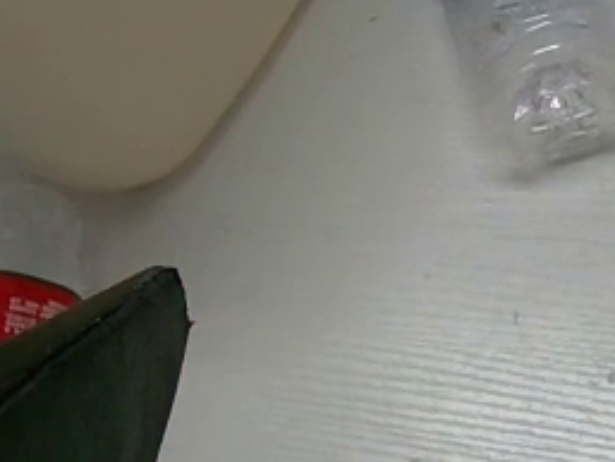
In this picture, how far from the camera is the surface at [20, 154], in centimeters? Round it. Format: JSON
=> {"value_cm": 37}
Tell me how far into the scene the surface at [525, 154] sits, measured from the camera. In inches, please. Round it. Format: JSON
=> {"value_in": 14}
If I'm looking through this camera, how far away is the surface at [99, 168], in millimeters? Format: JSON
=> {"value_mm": 377}
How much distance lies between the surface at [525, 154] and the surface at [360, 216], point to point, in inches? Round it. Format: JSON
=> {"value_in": 3}
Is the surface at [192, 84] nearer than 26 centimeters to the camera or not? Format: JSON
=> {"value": false}
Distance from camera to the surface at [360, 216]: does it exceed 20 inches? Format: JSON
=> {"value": false}
